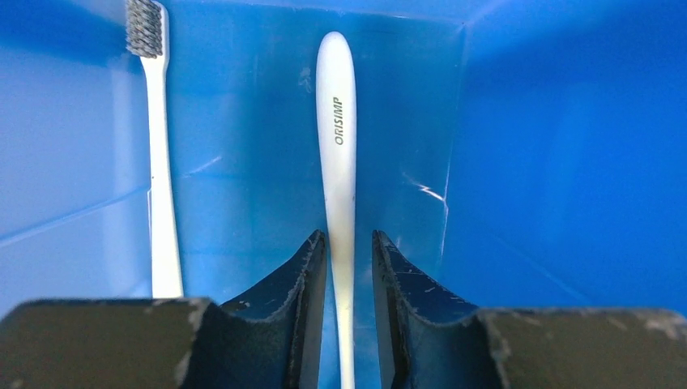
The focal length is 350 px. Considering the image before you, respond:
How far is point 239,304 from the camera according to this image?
2.98 inches

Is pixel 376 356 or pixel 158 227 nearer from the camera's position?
pixel 158 227

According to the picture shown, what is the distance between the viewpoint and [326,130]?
13.8cm

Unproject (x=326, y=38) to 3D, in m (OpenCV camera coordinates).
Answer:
(-0.009, -0.059, 0.133)

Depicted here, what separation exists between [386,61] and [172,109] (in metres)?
0.089

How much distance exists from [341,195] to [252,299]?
6.8cm

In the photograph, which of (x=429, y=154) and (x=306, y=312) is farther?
(x=429, y=154)

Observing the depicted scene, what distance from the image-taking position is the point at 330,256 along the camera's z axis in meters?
0.149

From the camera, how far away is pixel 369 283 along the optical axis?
0.538ft

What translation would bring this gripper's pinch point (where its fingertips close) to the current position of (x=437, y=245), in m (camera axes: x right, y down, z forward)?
(0.040, 0.004, 0.010)

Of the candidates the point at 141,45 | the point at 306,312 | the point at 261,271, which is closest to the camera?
the point at 306,312

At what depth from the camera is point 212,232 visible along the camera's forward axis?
0.153 m

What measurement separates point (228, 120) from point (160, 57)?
0.034m

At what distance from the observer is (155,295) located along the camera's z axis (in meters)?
0.155

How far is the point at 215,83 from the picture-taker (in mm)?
140

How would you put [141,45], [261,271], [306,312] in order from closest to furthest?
[306,312]
[141,45]
[261,271]

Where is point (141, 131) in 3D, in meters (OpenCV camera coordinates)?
(-0.084, -0.025, 0.141)

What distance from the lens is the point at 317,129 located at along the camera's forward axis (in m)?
0.146

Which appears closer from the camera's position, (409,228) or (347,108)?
(347,108)

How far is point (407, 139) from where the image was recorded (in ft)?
0.487

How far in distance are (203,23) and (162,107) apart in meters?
0.037

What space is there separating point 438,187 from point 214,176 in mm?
97

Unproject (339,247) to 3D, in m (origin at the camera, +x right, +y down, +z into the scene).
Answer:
(-0.004, 0.022, 0.146)

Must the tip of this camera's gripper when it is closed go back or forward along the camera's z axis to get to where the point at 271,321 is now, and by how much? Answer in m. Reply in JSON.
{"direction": "back", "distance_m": 0.094}

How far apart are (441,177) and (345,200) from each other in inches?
1.76

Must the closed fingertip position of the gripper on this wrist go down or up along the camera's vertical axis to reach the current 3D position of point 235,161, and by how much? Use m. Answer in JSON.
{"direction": "up", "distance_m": 0.033}

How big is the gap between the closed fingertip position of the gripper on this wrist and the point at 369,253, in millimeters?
16
